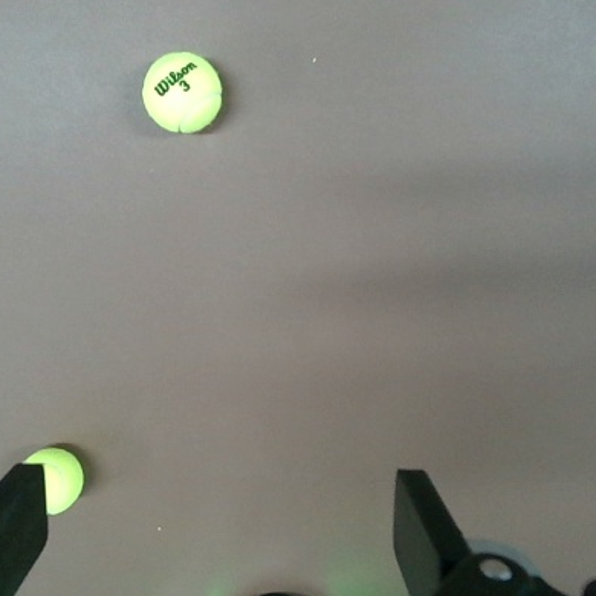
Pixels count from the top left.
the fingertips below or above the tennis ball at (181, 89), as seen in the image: below
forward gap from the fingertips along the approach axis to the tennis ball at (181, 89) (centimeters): 34.7
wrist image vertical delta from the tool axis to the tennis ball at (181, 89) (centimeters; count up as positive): 19.0
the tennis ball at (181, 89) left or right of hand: left
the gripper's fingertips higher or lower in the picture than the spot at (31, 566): higher
